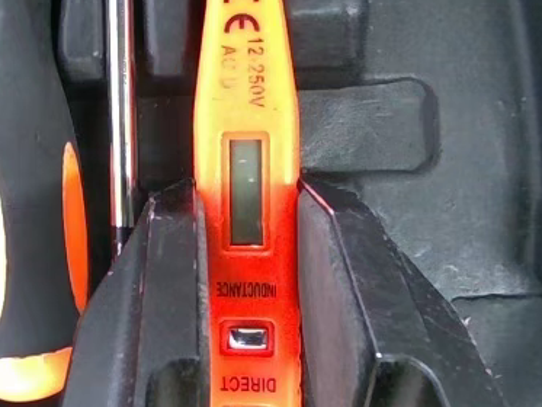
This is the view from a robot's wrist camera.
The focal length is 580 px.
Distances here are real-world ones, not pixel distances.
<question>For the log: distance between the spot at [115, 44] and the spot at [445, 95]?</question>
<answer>2.7 inches</answer>
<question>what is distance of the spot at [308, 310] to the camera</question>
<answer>3.4 inches</answer>
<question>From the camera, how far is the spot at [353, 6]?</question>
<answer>4.0 inches</answer>
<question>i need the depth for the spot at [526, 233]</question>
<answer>4.9 inches</answer>
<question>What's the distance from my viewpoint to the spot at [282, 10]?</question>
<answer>3.7 inches</answer>
